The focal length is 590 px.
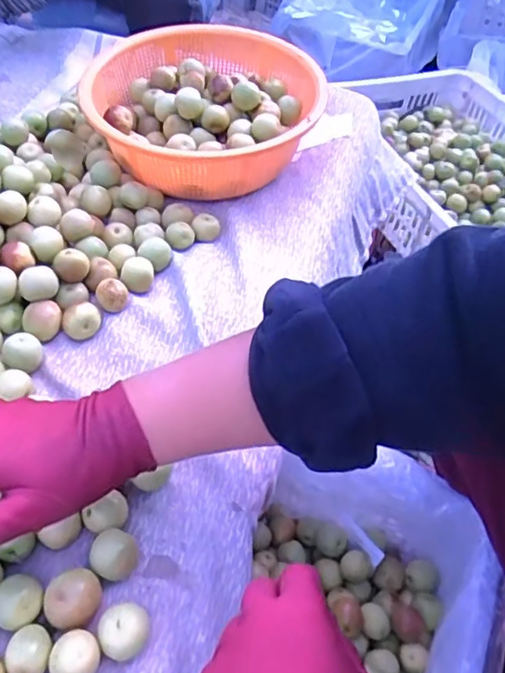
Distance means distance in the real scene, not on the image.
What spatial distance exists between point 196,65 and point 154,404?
489 millimetres

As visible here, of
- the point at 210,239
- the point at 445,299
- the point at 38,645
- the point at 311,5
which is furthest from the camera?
the point at 311,5

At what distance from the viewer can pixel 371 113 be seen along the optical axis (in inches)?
30.13

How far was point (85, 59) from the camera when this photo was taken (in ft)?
2.584

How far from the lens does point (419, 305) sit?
1.031ft

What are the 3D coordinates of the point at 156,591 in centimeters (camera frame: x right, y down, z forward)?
(-6.0, 15.8, 38.0)

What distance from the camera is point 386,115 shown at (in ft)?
3.691

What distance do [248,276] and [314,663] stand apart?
32.8 centimetres

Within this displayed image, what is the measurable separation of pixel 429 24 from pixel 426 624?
1.613 meters

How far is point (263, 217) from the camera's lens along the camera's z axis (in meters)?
0.616

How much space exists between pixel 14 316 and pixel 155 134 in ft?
0.955

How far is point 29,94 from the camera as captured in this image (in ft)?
2.480

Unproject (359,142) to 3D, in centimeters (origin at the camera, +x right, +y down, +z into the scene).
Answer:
(12.9, -23.4, 70.3)

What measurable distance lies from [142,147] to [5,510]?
373 millimetres

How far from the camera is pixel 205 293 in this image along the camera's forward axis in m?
0.530

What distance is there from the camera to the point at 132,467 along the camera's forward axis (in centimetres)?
33.7

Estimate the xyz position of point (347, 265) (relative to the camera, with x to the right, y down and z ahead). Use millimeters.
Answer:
(102, -77, 639)

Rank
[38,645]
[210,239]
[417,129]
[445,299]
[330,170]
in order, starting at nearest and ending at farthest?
[445,299] → [38,645] → [210,239] → [330,170] → [417,129]

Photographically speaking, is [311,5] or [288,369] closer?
[288,369]

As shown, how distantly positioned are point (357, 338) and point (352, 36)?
4.209ft

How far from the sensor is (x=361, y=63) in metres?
1.381

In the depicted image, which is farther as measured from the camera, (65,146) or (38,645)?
(65,146)
